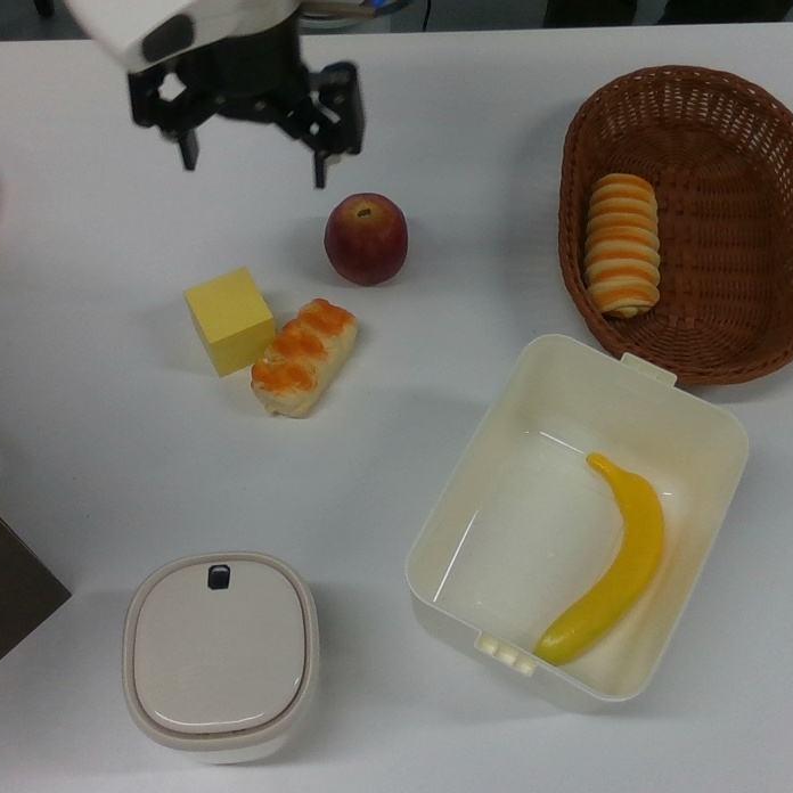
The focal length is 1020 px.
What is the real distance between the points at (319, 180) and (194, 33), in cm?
18.3
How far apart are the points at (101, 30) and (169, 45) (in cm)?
3.4
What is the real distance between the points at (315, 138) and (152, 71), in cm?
10.8
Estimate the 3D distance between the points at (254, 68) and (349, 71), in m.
0.07
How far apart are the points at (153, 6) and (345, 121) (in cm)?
16.1
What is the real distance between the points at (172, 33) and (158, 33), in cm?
0.9
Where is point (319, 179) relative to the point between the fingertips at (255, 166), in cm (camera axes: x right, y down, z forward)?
4.6, 1.2, -1.4
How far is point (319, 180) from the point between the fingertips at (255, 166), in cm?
5.0
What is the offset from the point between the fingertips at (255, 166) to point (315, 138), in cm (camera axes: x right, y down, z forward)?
4.6, -0.5, -5.5
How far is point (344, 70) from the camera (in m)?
0.62
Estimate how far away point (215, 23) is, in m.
0.53
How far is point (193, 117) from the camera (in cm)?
64.9
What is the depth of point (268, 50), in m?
0.57
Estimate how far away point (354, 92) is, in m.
0.64
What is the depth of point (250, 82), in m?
0.59
